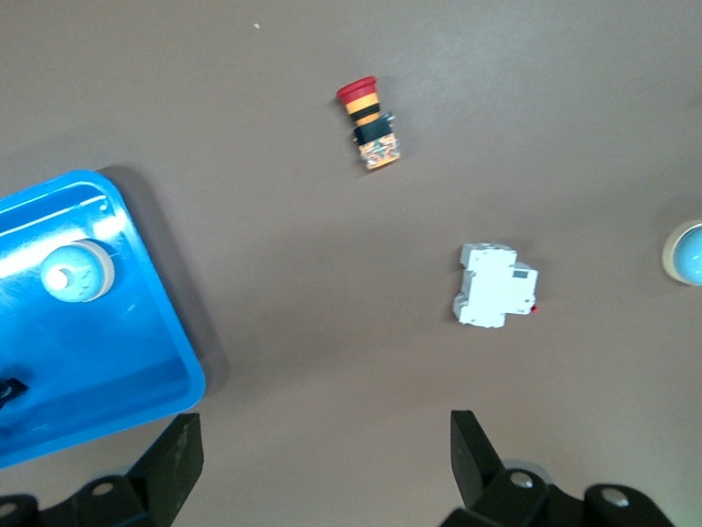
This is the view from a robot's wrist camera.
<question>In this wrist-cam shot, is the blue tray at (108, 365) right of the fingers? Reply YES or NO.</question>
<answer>NO.</answer>
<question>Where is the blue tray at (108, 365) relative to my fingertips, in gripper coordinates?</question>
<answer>26.0 cm left; 8.6 cm down; 30.0 cm forward.</answer>
